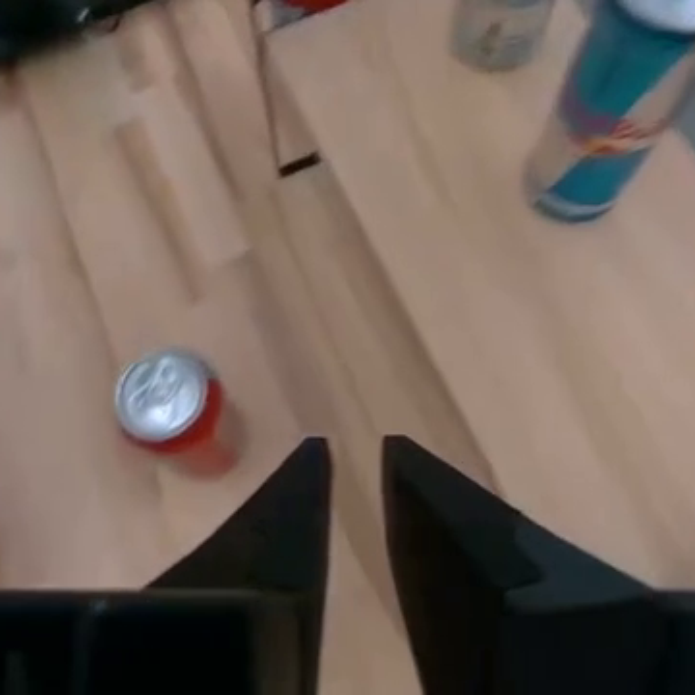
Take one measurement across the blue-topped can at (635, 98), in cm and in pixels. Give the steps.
Actual size ≈ 5.1 cm
Endpoints: (575, 56), (670, 122)
Size in the image = √((670 - 575)² + (122 - 56)²) = 116 px
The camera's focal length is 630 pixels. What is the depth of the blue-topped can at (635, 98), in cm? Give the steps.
Depth = focal length × actual size / size in the image = 630 × 5.1 / 116 = 27.7 cm
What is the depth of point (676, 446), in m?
0.305
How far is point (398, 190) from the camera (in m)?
0.365
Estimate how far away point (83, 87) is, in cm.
59.7
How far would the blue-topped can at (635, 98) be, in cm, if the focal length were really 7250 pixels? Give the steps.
Depth = focal length × actual size / size in the image = 7250 × 5.1 / 116 = 318.8 cm
